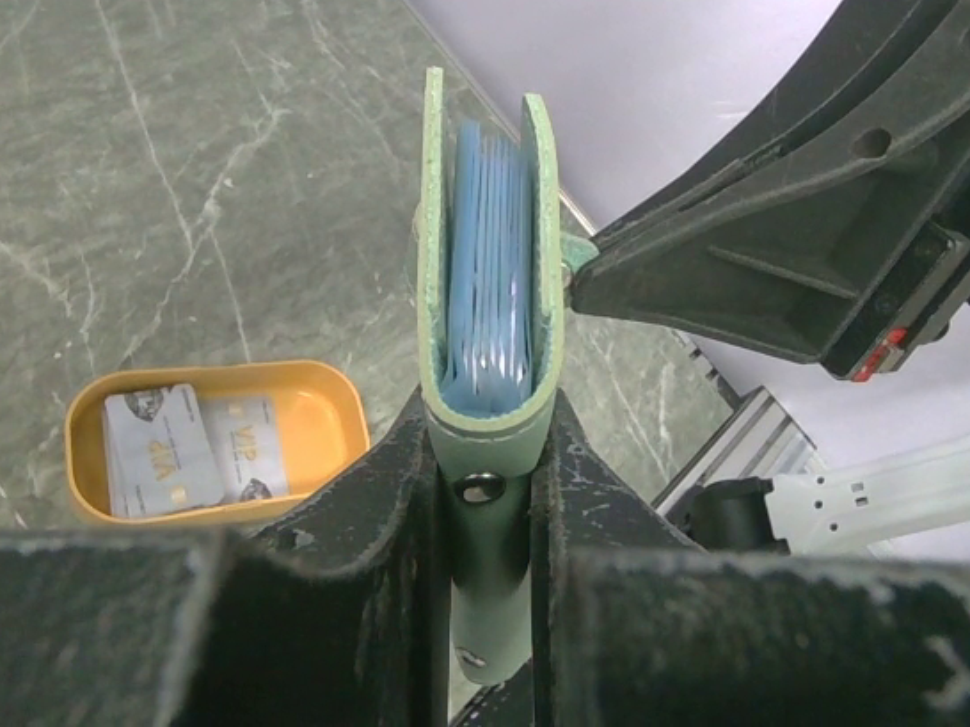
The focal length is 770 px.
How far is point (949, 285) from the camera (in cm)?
20.0
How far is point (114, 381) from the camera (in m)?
0.492
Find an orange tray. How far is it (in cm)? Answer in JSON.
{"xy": [315, 399], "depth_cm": 59.0}
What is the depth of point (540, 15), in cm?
88.1
